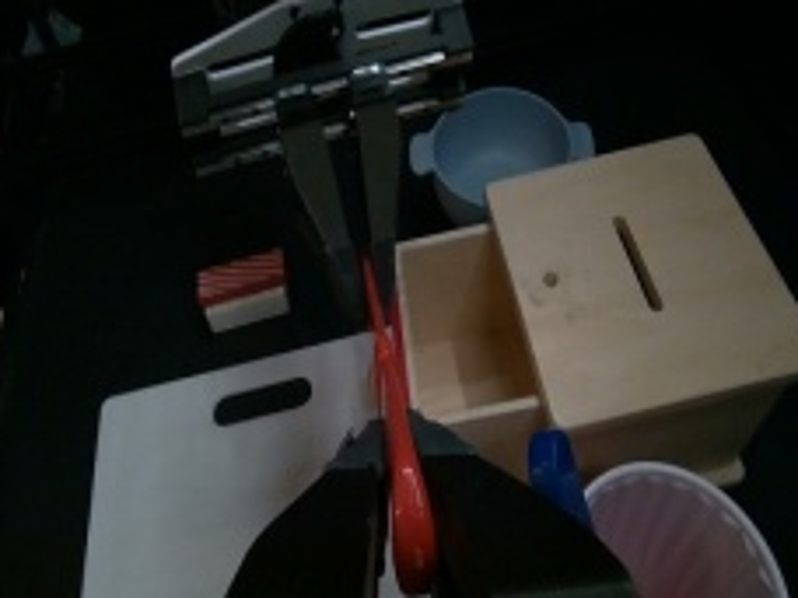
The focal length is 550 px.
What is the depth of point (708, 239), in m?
0.350
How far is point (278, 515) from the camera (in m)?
0.092
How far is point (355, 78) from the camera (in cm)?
24.6
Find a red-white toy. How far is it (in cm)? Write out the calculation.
Pixel: (243, 285)
Edge pixels: (200, 305), (284, 281)
Apparent size = sqrt((284 - 200)^2 + (305 - 281)^2) = 87 px
Physical size: about 7.5 cm
Distance = focal length * physical size / apparent size = 550 * 7.5 / 87 = 47.4 cm
